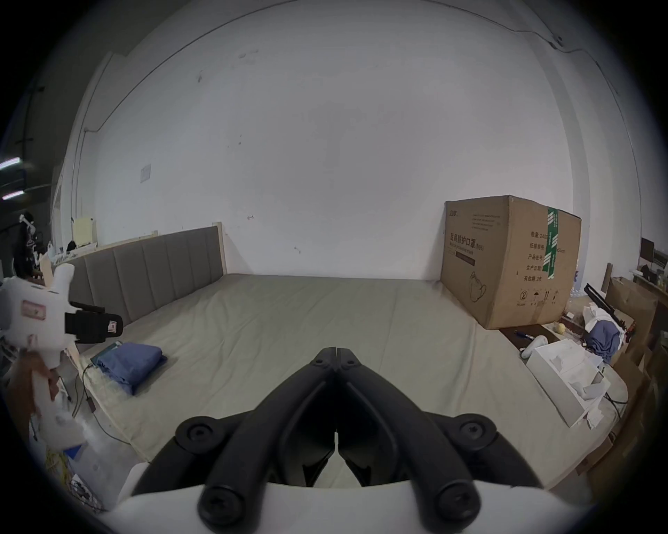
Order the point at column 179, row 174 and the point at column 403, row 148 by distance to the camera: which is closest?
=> the point at column 403, row 148
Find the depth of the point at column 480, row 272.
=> about 0.67 metres
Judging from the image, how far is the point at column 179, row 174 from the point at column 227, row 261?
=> about 0.93 metres
